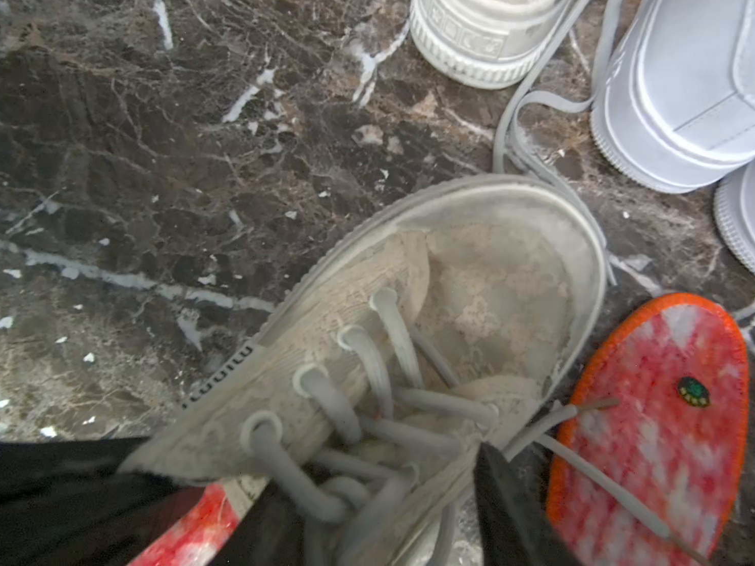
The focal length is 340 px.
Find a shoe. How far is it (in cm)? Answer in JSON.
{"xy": [487, 2], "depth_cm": 15.3}
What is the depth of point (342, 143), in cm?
18.8
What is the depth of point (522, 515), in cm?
6.8
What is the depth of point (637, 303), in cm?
17.8
